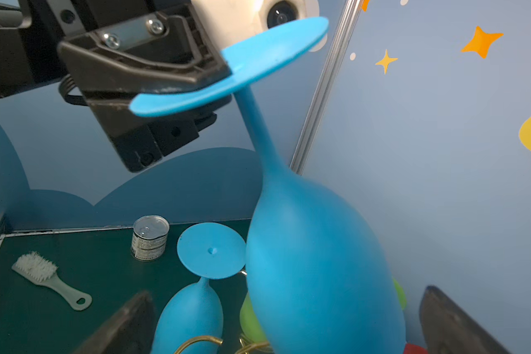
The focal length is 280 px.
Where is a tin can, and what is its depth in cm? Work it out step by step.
Pixel: (149, 236)
Edges: (132, 236), (166, 239)
Size in pixels = sqrt((166 - 132)^2 + (239 - 236)^2) = 34 px
True size: about 7.3 cm
Distance from the camera = focal length * true size / size in pixels = 280 * 7.3 / 34 = 60.1 cm
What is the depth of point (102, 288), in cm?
54.9
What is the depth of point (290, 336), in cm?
13.0
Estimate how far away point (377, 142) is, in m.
0.678
